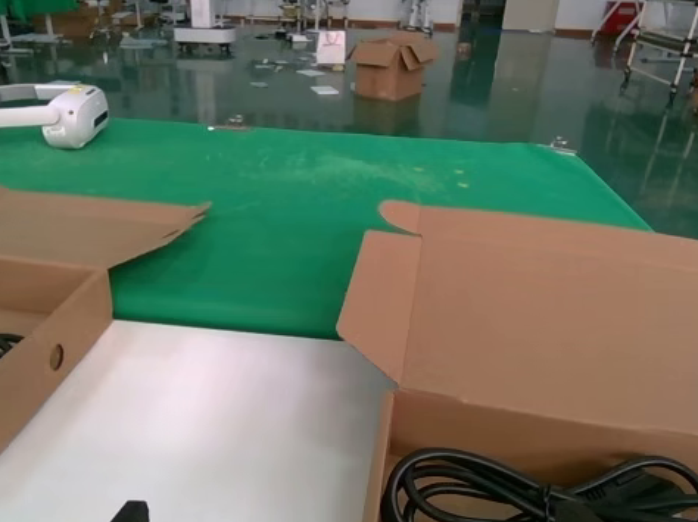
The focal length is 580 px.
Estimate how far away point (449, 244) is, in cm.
46.3
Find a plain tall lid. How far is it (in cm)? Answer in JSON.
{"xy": [87, 231], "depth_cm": 58.3}
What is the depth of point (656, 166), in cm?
308.2
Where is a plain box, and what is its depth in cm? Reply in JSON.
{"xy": [561, 349], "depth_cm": 37.1}
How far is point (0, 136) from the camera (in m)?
0.880
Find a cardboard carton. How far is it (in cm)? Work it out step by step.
Location: (392, 62)
Endpoints: (393, 34), (399, 99)
Size in the image = sqrt((399 - 393)**2 + (99 - 34)**2) = 65 px
Actual size ~ 38.2 cm
Depth = focal length * actual size / size in the image = 580 * 38.2 / 65 = 340.9 cm
